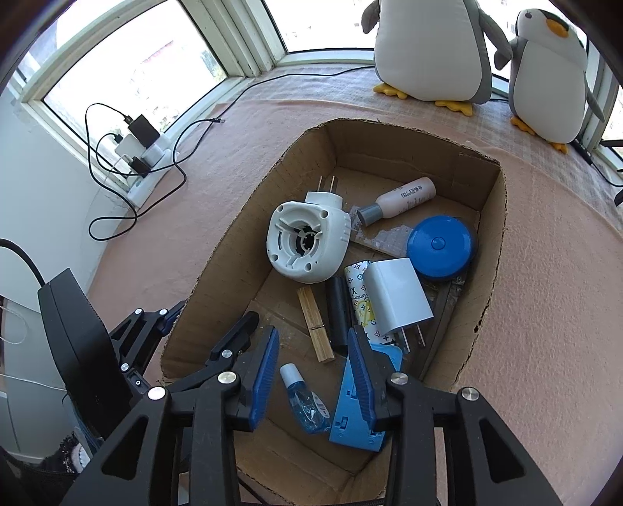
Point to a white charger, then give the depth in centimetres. (397, 296), 14.3 cm
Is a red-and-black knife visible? nope
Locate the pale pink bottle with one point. (401, 199)
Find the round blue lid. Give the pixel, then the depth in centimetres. (440, 243), 15.2 cm
